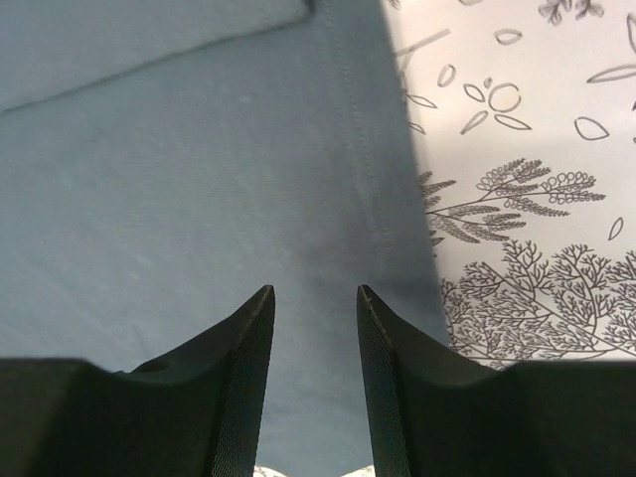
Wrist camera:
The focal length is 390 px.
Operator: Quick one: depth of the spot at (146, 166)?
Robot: It's about 18.4cm away.
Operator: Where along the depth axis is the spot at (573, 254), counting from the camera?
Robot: Around 12.4cm.
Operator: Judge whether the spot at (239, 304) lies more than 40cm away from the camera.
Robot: No.
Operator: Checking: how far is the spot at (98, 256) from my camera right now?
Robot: About 23.5cm.
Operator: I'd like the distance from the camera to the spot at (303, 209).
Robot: Close to 15.9cm.
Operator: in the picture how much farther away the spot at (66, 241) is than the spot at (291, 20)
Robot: Something like 11.8cm.
